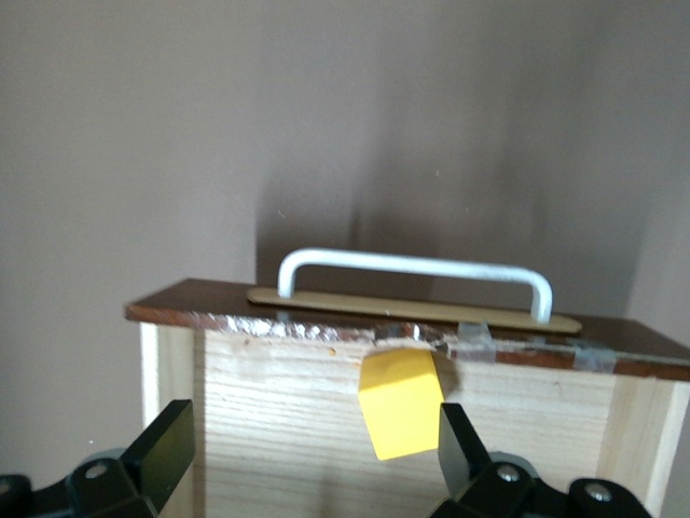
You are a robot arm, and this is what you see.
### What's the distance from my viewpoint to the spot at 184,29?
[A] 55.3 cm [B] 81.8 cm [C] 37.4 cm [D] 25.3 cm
C

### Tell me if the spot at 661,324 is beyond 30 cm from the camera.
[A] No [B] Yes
B

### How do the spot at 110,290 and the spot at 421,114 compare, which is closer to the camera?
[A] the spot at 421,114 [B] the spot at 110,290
A

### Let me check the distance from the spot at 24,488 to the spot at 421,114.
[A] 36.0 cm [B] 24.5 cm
A

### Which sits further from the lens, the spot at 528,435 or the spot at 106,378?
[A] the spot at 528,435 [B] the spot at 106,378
B

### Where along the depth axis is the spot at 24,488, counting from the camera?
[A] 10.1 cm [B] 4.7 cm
A

